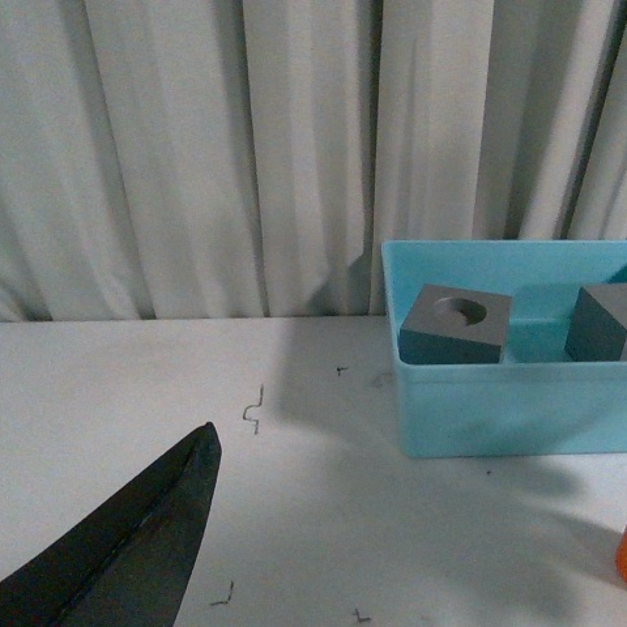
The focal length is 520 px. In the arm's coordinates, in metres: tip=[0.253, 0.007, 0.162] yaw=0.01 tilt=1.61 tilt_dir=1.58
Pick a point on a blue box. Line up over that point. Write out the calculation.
Blue box: pixel (530, 406)
Where the gripper would land: below the image
Offset right in the image ≈ 0.120 m
Offset up in the image ≈ 0.248 m
Image right, in the arm's axes = (cos(yaw), sin(yaw)) = (cos(0.01), sin(0.01)) = (1.000, 0.010)
Image up, in the arm's axes = (-sin(yaw), cos(yaw)) = (-0.010, 1.000)
Move = offset right · image right + offset up · image up = 0.120 · (1.000, 0.010) + 0.248 · (-0.010, 1.000) = (0.118, 0.249) m
New position = tip + move = (0.253, 0.007) + (0.118, 0.249) = (0.371, 0.256) m
Distance to move = √(0.118² + 0.249²) = 0.276 m
Lined up before moving (within 0.02 m)? 0.276 ≥ 0.02, so no
